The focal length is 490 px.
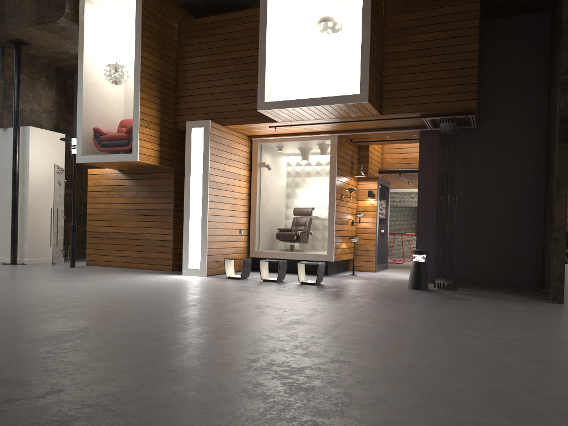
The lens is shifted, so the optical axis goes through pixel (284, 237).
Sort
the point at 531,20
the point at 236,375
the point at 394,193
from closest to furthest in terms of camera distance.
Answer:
the point at 236,375, the point at 531,20, the point at 394,193

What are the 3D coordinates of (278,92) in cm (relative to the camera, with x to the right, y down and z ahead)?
(-11, -271, 916)

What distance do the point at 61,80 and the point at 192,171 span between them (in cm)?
595

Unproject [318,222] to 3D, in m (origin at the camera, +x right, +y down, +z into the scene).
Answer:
(0.86, -0.39, 12.36)

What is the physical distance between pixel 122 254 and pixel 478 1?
28.4ft

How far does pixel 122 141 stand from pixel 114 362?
7279 mm

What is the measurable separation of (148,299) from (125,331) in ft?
6.62

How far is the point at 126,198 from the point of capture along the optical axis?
36.3 feet

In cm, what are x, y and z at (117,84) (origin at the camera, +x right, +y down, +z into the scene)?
(-341, -316, 1010)

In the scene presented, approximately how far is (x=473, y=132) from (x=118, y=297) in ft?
23.3

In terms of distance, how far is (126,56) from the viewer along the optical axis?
1112 centimetres

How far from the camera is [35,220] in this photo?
11585mm

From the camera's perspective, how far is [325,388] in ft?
9.83

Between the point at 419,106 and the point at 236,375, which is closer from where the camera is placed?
the point at 236,375

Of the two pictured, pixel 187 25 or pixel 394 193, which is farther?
pixel 394 193

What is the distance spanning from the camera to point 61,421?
238cm

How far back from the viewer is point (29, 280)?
8158 millimetres

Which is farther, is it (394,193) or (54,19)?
(394,193)

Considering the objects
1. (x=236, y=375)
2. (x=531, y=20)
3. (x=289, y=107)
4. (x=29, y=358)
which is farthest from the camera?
(x=531, y=20)

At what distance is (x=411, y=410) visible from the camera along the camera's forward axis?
105 inches

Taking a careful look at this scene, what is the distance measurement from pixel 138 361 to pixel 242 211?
767 centimetres

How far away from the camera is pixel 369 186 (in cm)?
1189

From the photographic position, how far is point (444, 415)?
8.56ft
